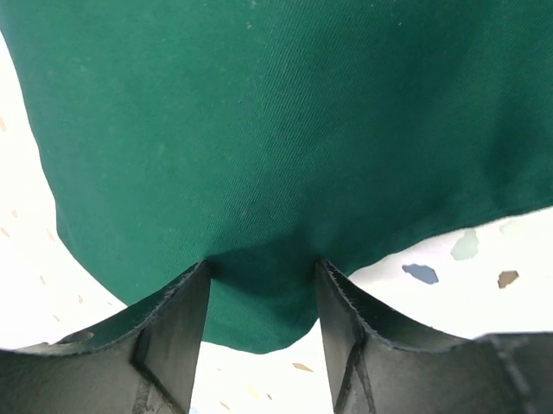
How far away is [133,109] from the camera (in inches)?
4.87

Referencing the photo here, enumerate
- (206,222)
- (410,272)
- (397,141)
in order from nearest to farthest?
(397,141)
(206,222)
(410,272)

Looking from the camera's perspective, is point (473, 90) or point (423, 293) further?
point (423, 293)

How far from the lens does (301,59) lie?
93 mm

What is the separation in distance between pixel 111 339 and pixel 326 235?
3.21 inches

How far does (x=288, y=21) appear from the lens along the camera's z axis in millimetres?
89

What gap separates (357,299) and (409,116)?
0.059 metres

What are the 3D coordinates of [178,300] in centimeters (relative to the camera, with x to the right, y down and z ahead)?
(-3.0, 2.7, 9.9)

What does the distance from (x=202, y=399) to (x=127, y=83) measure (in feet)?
1.017

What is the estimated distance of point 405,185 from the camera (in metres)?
0.120

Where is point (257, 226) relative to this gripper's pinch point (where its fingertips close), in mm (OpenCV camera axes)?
(-1, -18, -24)

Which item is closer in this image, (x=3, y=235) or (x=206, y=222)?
(x=206, y=222)

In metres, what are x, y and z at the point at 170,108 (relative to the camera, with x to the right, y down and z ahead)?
(-0.038, -0.035, 0.116)

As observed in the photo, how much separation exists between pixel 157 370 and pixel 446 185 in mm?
109

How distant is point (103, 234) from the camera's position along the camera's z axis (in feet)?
0.562

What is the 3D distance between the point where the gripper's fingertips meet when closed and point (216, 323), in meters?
0.041

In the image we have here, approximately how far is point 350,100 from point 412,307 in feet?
0.364

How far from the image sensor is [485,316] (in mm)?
146

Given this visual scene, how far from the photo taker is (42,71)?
135 mm

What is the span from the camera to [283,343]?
161 mm

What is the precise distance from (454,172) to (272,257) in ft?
0.241

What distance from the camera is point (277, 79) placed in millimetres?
97

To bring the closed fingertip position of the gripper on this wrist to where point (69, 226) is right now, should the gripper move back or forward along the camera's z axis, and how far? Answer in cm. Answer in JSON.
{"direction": "forward", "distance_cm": 3.9}

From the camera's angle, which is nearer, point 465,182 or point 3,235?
point 465,182

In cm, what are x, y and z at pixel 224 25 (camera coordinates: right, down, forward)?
(-1.7, -5.3, 9.6)

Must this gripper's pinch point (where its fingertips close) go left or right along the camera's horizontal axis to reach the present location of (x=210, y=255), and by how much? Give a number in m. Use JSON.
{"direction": "left", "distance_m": 0.022}

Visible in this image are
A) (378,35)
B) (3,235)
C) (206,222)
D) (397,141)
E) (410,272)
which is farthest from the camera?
(3,235)
